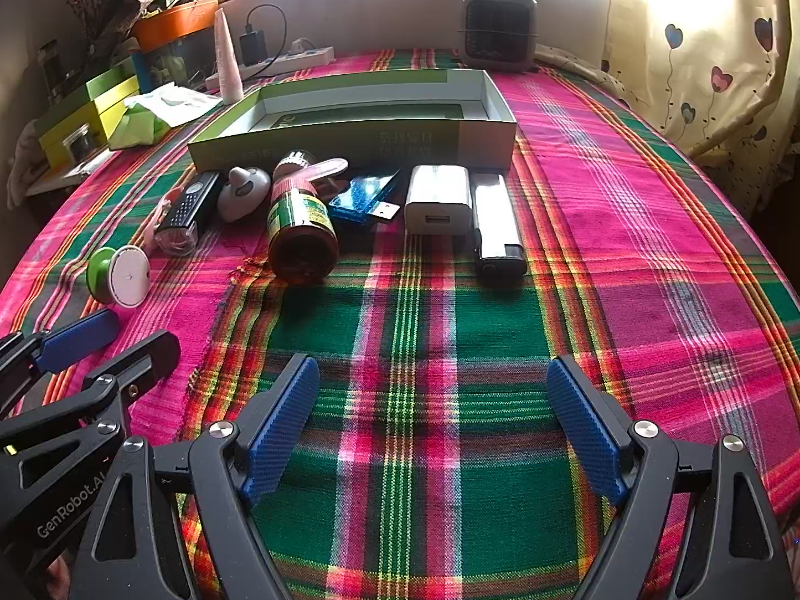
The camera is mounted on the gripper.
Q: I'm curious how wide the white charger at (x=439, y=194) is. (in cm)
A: Around 3.1 cm
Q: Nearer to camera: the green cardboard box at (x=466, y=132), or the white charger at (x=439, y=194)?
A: The white charger
